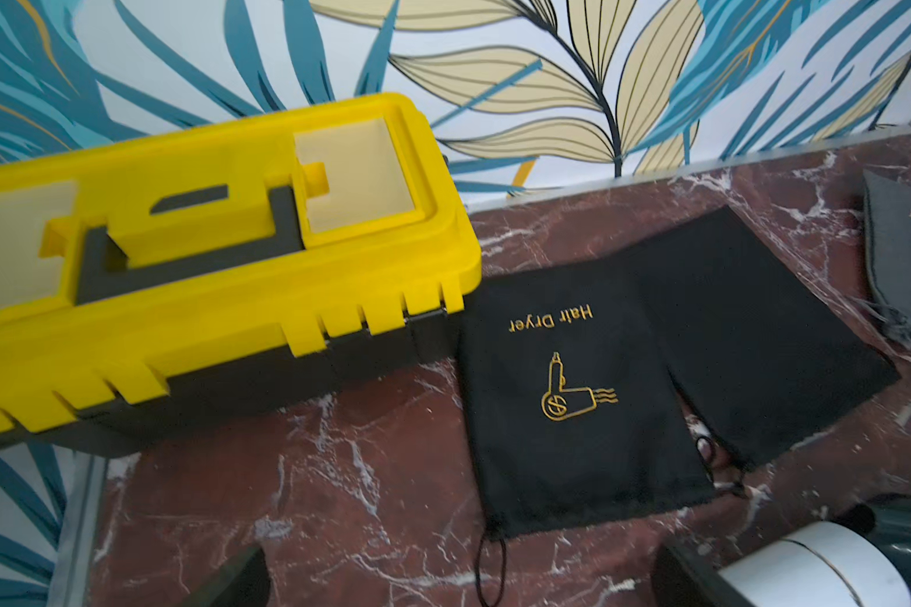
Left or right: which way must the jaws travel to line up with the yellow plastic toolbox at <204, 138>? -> left
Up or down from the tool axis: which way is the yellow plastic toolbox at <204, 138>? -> up
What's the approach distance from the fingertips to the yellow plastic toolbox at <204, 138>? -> 25.0 centimeters
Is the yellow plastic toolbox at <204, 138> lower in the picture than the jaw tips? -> no
